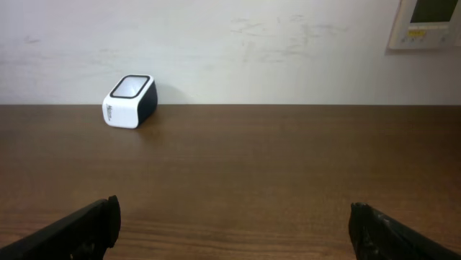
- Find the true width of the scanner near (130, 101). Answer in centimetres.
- I'd put it at 12.7 cm.
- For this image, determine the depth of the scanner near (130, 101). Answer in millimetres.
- 508 mm.
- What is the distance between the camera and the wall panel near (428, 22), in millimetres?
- Estimated at 540 mm.
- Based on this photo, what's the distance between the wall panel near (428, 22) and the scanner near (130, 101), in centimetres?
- About 70.7 cm.
